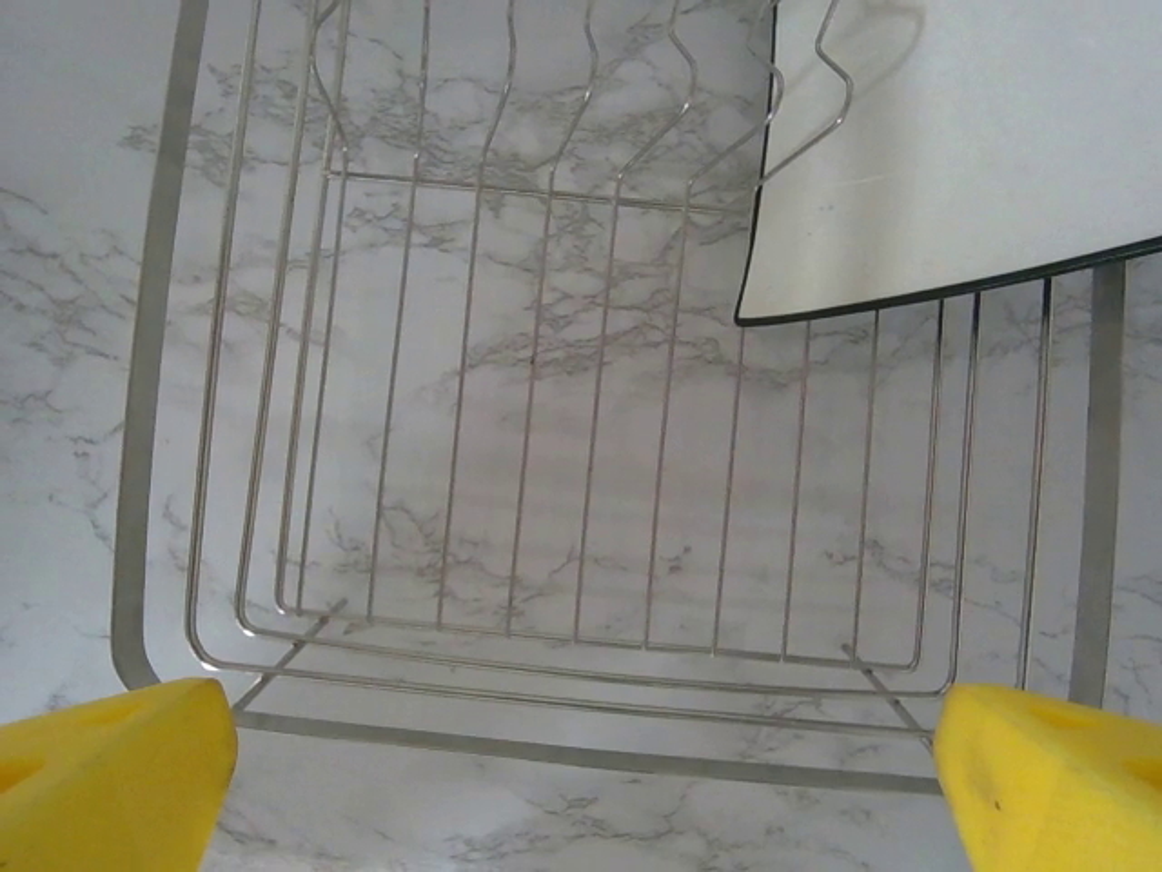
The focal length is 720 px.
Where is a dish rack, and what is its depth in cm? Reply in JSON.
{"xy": [527, 509], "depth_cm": 33.5}
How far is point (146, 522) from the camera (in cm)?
23.4
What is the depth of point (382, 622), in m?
0.331
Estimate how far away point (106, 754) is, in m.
0.071
